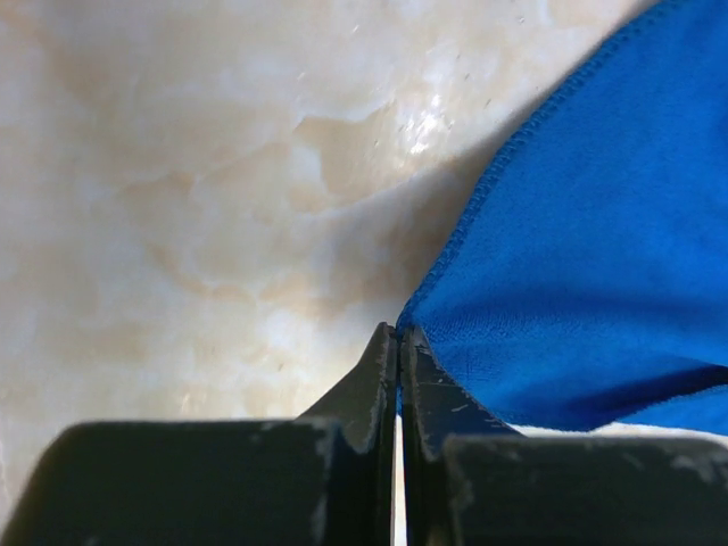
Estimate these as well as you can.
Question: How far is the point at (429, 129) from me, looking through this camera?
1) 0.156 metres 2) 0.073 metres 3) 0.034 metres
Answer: 1) 0.156 metres

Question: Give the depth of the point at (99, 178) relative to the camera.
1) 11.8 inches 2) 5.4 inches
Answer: 2) 5.4 inches

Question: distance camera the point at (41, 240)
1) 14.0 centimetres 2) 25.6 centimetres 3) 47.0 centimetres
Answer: 1) 14.0 centimetres

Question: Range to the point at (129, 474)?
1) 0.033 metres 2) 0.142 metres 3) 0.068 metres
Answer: 1) 0.033 metres

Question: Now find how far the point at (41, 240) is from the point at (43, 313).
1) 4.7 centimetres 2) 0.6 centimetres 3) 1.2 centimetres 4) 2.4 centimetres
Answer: 4) 2.4 centimetres

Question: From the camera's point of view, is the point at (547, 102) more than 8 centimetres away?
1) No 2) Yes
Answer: 2) Yes

